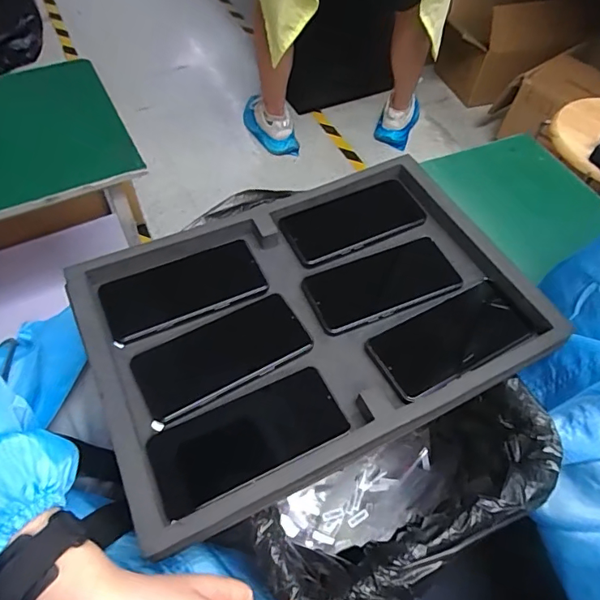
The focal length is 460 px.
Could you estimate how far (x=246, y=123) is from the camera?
164.5 centimetres

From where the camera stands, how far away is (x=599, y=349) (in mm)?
445

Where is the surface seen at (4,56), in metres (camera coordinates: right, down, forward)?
(-1.105, -0.911, 1.733)

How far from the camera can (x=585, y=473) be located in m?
0.472

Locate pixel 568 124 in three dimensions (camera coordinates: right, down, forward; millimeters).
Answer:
(582, -380, 1004)

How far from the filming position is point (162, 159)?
155.5 cm

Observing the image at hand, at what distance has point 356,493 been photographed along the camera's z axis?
0.689 metres

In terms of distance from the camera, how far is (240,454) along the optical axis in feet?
1.280

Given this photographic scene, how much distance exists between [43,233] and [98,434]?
32.76 inches

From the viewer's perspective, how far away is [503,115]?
165.0cm

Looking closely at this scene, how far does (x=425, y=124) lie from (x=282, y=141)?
0.546 m

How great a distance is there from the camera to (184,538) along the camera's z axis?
1.106 feet

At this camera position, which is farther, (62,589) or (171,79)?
(171,79)

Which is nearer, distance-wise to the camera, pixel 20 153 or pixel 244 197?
pixel 244 197

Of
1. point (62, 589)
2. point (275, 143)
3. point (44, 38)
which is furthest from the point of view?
point (44, 38)

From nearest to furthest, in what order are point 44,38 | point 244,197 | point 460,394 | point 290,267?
1. point 460,394
2. point 290,267
3. point 244,197
4. point 44,38

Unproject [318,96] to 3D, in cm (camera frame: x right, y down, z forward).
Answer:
(6.8, -75.7, 172.1)

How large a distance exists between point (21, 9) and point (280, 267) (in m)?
1.972

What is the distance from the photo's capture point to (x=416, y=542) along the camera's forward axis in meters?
0.407

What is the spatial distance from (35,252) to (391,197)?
0.937 meters

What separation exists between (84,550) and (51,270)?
3.218 ft

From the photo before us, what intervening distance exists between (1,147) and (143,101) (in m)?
0.880
